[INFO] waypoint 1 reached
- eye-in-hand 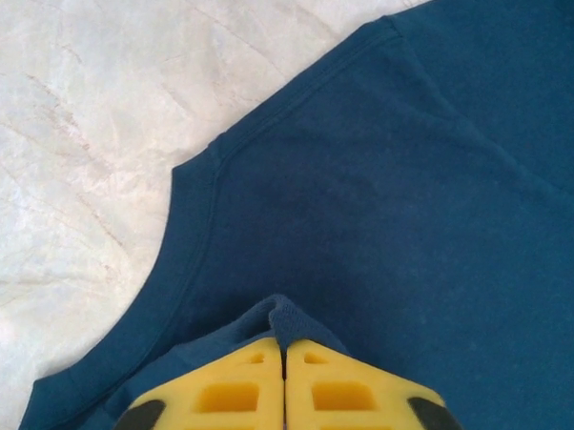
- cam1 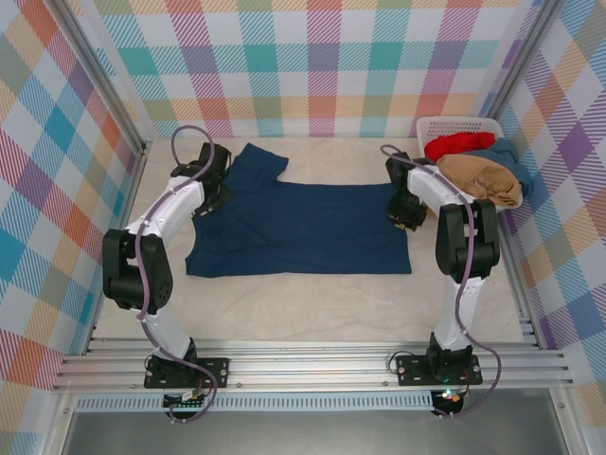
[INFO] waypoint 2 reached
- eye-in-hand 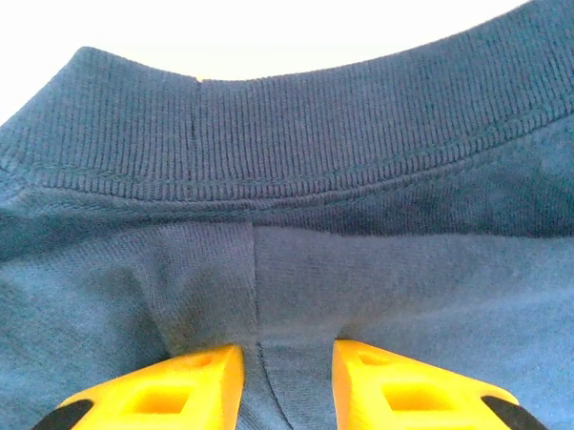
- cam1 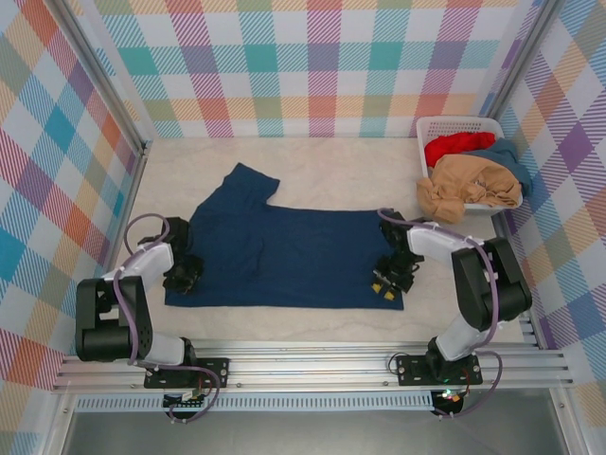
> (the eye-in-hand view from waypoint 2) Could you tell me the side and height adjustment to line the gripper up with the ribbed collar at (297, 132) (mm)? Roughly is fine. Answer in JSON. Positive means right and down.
{"right_mm": 2, "down_mm": -54}
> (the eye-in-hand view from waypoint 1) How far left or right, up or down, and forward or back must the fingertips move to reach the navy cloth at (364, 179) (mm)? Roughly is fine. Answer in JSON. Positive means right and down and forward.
{"right_mm": 46, "down_mm": 0, "forward_mm": 130}
